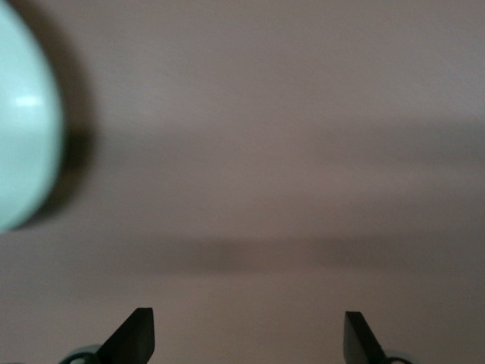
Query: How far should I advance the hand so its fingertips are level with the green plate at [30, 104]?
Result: 9.0 cm
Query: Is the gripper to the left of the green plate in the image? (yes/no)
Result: no
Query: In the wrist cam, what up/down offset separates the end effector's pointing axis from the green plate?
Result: up 13.0 cm
